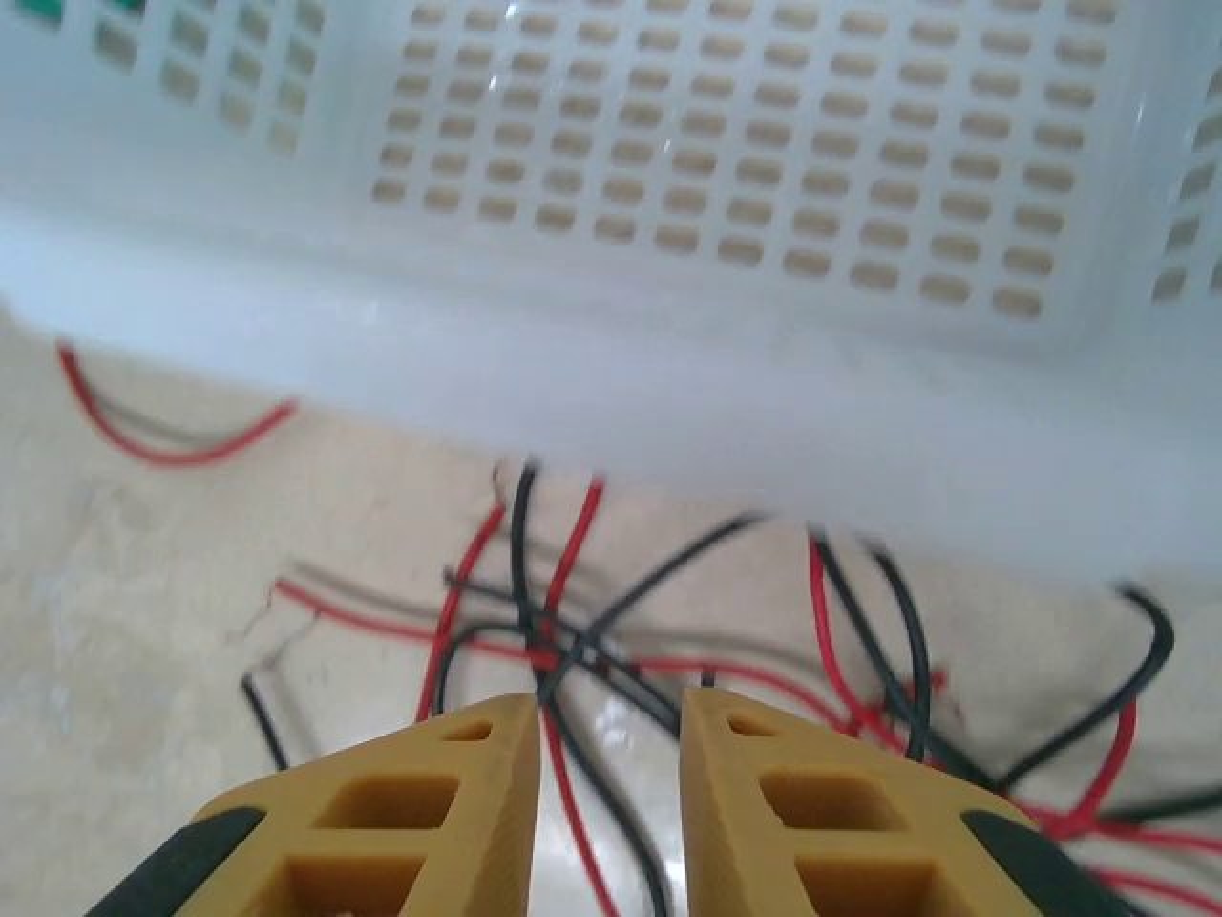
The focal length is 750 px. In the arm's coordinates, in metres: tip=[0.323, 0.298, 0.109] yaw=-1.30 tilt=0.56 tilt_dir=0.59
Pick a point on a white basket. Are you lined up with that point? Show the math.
White basket: at (863, 262)
Where the gripper would land: (687, 613)
Gap right in the picture: about 0.043 m
Gap up in the picture: about 0.085 m
Picture right, in the arm's axes = (cos(yaw), sin(yaw)) = (cos(-1.30), sin(-1.30)) = (0.267, -0.964)
Picture up, in the arm's axes = (-sin(yaw), cos(yaw)) = (0.964, 0.267)
Move = gap right * picture right + gap up * picture up = 0.043 * (0.267, -0.964) + 0.085 * (0.964, 0.267) = (0.093, -0.019) m
Goal = tip + move = (0.323, 0.298) + (0.093, -0.019) = (0.416, 0.279) m
Distance to move = sqrt(0.093^2 + (-0.019)^2) = 0.095 m
Lined up (within 0.02 m)? 0.095 >= 0.02, so no
